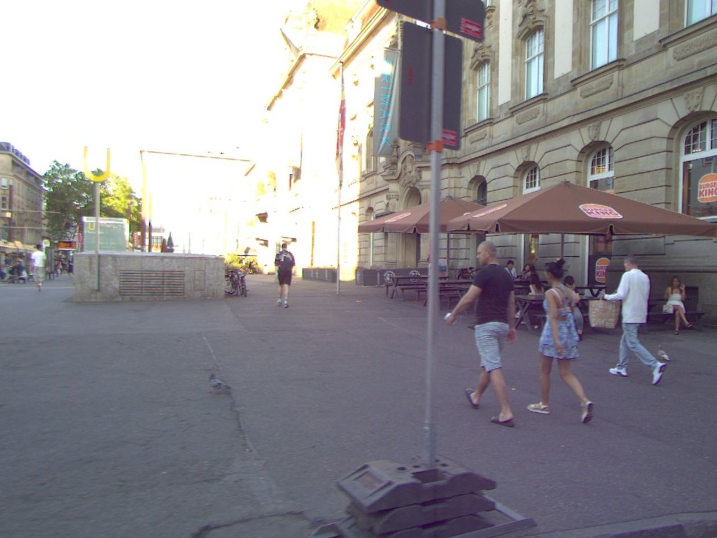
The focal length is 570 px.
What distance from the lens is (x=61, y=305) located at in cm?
1483

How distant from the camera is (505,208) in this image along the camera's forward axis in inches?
474

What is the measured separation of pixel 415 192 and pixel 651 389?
24.9 m

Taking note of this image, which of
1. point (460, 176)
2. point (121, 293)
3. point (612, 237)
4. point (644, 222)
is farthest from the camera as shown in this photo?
point (460, 176)

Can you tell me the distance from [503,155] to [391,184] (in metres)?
9.93

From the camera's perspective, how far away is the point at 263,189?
189ft

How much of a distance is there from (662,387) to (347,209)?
3696 cm

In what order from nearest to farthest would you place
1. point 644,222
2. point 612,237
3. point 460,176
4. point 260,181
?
point 644,222 → point 612,237 → point 460,176 → point 260,181

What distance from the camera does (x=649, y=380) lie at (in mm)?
7421

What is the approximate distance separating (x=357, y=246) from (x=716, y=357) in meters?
32.1

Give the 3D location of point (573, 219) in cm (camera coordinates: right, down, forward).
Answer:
(460, -102, 1190)

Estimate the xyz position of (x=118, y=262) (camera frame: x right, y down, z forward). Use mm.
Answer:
(-7315, -171, 18165)

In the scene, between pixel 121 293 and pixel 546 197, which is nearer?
pixel 546 197

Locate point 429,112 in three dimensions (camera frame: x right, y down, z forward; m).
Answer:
(0.39, -0.83, 3.13)

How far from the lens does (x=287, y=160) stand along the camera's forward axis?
4743 centimetres

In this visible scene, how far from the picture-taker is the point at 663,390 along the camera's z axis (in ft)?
22.6

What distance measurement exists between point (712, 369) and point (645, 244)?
825 cm

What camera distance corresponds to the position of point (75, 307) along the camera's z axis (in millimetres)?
14414

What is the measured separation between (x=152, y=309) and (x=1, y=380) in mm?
7846

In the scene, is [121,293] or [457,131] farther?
[121,293]

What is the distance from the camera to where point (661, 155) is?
50.4ft

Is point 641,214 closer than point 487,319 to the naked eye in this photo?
No

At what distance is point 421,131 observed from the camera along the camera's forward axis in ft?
10.5
